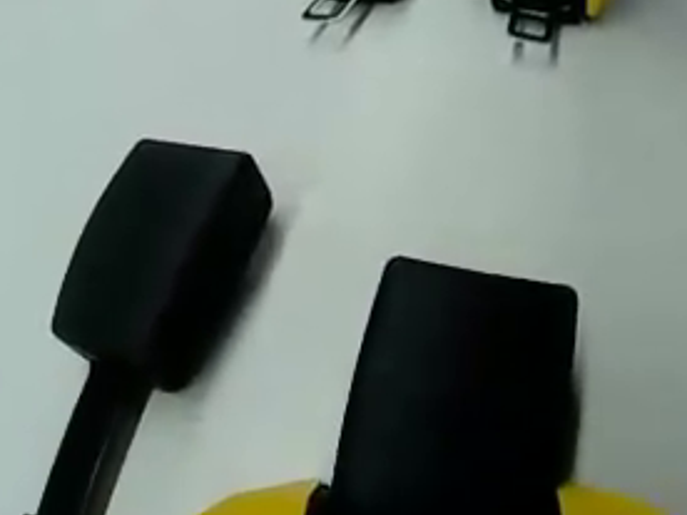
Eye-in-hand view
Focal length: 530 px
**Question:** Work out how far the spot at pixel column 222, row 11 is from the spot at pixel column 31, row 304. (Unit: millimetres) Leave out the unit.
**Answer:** 198

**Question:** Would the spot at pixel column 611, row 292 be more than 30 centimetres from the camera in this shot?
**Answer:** No

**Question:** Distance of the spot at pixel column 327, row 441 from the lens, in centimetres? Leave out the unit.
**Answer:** 13.7

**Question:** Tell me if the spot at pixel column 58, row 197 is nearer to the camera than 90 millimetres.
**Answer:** No

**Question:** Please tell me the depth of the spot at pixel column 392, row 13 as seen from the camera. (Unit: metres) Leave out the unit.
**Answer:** 0.259

